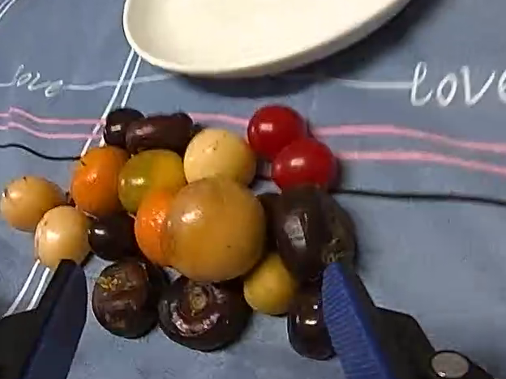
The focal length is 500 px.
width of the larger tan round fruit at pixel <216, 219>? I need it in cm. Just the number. 4.0
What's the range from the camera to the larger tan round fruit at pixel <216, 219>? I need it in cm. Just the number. 19.9
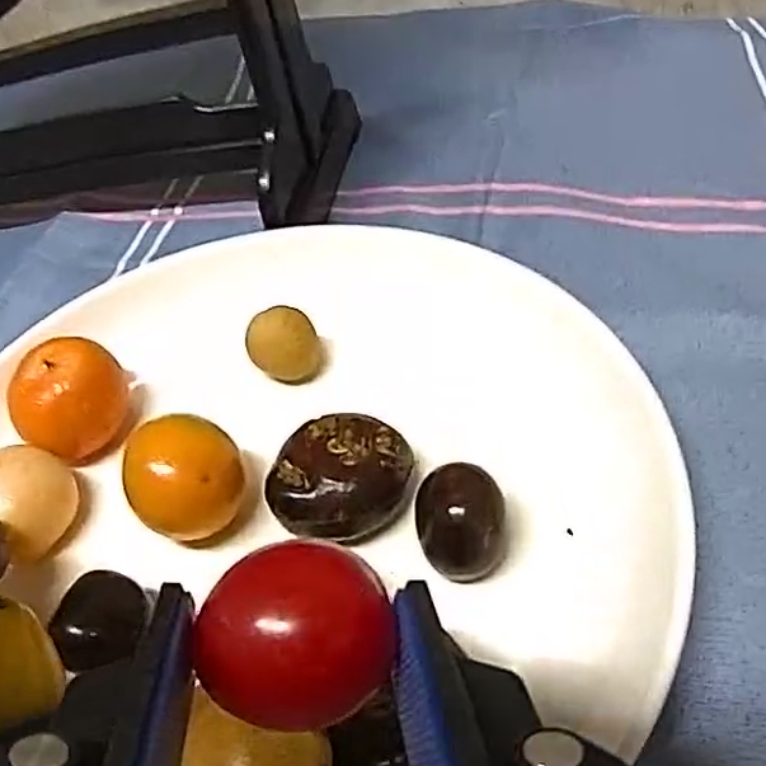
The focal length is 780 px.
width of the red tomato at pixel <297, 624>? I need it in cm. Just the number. 3.1
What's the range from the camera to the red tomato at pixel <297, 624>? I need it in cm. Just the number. 10.9
